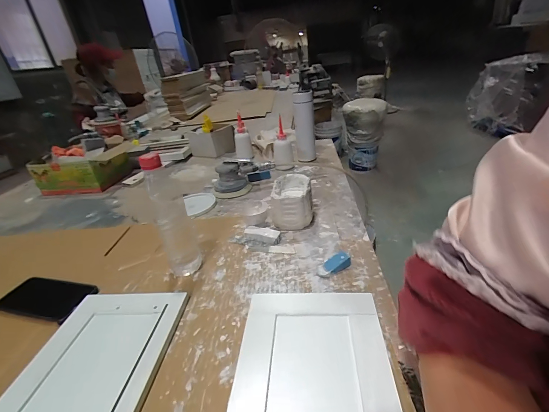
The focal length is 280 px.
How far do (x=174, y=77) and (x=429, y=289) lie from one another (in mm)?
2198

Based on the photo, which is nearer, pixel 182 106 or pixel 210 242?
pixel 210 242

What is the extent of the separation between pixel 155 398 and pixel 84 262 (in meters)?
0.372

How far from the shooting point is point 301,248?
21.66 inches

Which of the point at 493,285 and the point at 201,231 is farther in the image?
the point at 201,231

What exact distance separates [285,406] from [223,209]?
20.03 inches

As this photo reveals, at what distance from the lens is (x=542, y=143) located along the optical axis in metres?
0.169

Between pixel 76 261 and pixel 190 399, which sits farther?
pixel 76 261

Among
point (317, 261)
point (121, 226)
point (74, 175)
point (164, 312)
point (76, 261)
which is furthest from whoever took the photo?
point (74, 175)

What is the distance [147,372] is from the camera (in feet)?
1.208

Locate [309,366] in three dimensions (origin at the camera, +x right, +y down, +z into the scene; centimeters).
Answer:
(4.3, 19.6, 34.7)

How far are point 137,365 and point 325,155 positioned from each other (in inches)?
32.63

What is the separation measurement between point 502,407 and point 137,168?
1.218 m

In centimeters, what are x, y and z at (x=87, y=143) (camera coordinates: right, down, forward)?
(-70.6, -23.4, 107.0)

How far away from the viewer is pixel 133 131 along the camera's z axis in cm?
173.3

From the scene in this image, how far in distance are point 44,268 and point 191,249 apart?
12.59 inches

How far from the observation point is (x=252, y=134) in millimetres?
1749

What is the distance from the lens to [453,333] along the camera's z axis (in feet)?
0.647

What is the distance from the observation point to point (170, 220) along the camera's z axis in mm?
472

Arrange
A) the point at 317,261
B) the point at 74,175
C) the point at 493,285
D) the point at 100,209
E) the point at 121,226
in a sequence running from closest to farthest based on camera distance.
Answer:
the point at 493,285
the point at 317,261
the point at 121,226
the point at 100,209
the point at 74,175

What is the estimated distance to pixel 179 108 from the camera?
82.38 inches

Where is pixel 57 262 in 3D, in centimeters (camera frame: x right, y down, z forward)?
(-44.9, 11.6, 58.7)

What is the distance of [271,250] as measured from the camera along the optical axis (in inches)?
21.73
